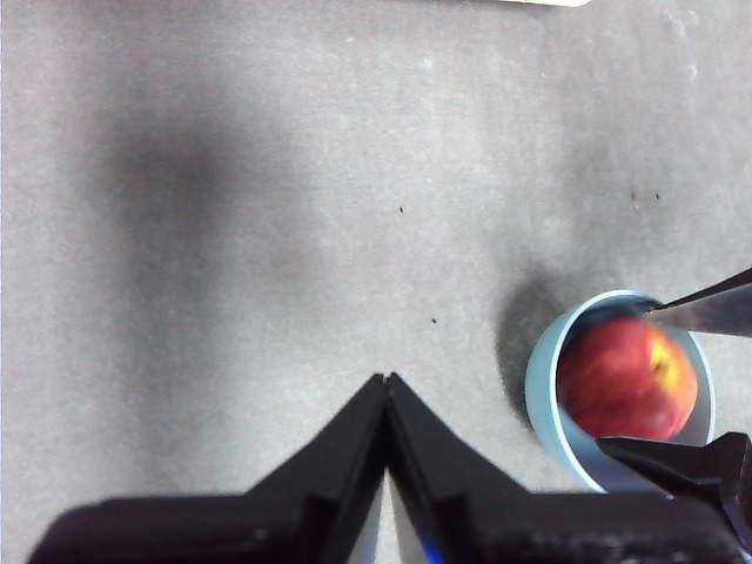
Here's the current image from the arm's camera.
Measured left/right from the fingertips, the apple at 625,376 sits 0.131 m to the right.
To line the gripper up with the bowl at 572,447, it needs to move 0.108 m to the right.
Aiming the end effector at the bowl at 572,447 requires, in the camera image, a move down.
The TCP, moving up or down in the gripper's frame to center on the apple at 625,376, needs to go 0.080 m down.
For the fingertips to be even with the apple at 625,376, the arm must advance 0.152 m.
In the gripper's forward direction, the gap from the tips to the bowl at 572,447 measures 0.152 m.
